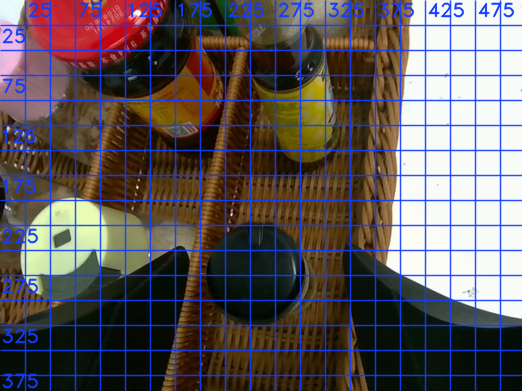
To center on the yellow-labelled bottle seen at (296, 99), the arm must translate right.
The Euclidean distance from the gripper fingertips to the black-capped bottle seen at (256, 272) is 24 mm.
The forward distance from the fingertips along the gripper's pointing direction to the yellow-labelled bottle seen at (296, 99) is 63 mm.
